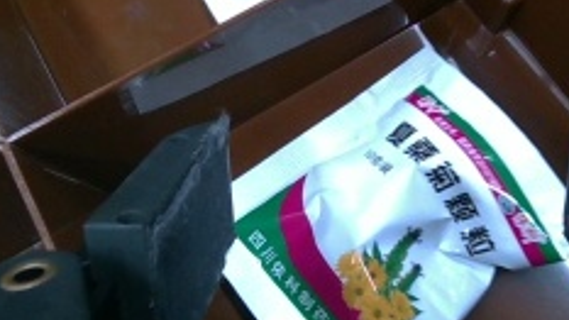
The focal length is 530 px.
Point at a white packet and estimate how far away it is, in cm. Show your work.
Pixel: (406, 199)
Edges: (312, 129), (461, 316)
Size in the image = √((461 - 312)² + (316 - 129)²) = 239 px
Physical size ≈ 6.1 cm
Distance from the camera = focal length × physical size / size in the image = 530 × 6.1 / 239 = 13.5 cm
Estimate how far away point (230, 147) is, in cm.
14.5
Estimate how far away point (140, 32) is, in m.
0.157
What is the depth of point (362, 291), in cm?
12.1
